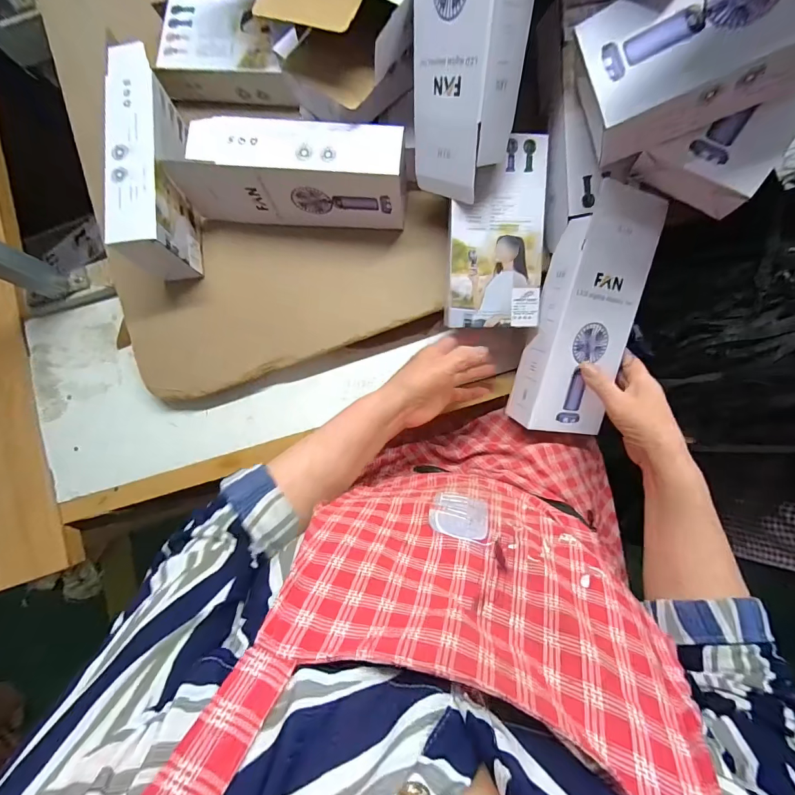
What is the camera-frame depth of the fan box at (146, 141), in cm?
44.0
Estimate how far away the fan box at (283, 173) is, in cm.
43.1
